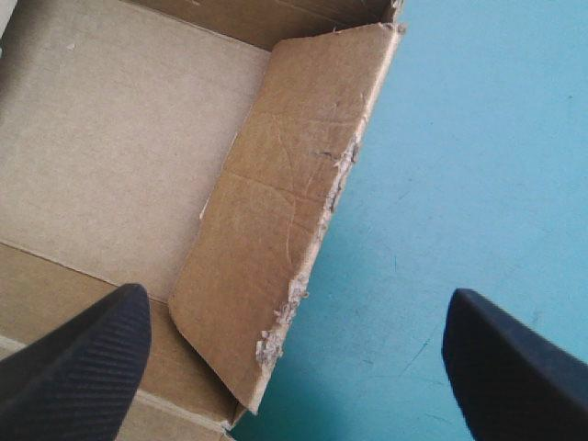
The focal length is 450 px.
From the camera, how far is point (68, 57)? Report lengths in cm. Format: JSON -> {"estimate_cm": 29}
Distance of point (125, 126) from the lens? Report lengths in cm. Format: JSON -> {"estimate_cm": 29}
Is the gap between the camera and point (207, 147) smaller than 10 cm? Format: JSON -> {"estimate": false}
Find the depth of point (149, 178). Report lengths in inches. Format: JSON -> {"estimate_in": 12}
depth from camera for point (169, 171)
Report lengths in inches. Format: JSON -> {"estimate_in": 12}
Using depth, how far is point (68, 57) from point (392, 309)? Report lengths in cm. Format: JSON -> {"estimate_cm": 26}
